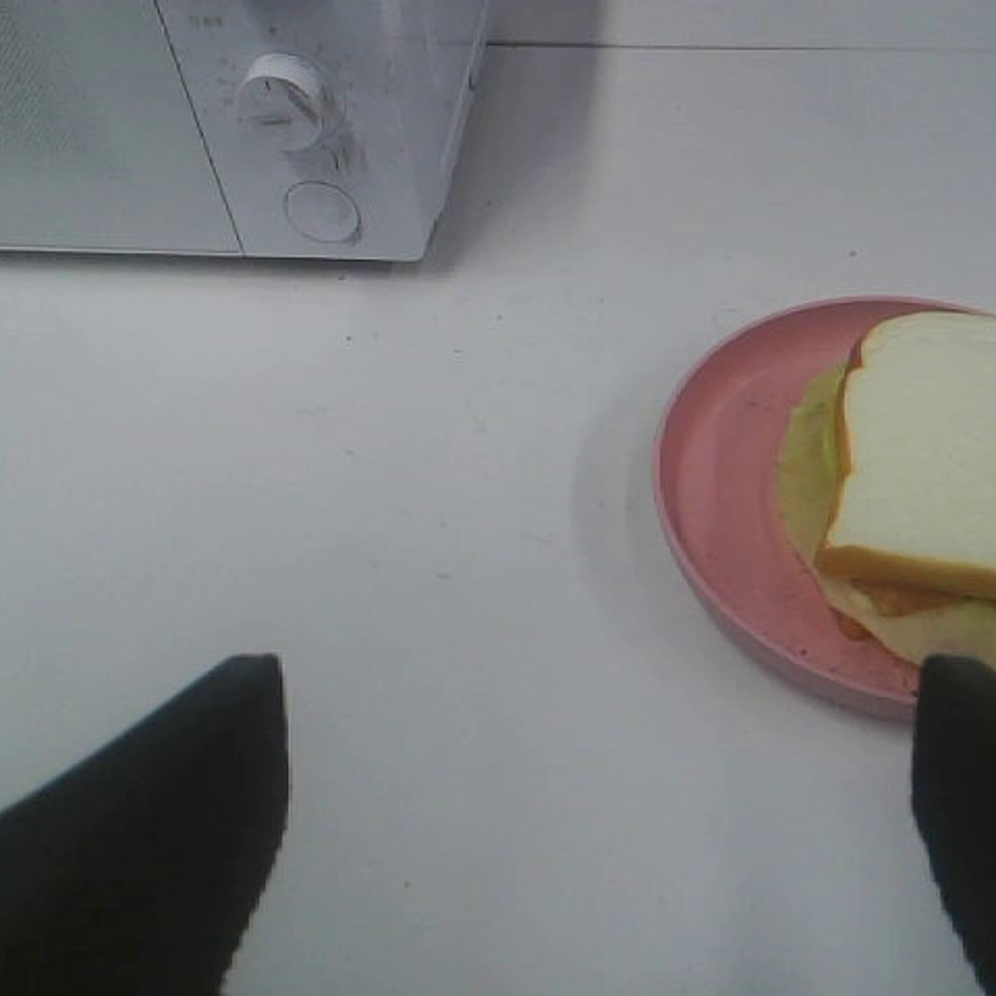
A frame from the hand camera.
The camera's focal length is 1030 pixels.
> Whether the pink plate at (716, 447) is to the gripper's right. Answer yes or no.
yes
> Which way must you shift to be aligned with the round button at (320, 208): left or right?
left
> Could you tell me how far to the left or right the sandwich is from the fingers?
right: 13.8 cm
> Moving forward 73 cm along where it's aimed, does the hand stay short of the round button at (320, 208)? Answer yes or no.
no
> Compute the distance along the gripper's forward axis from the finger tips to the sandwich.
~24.7 cm
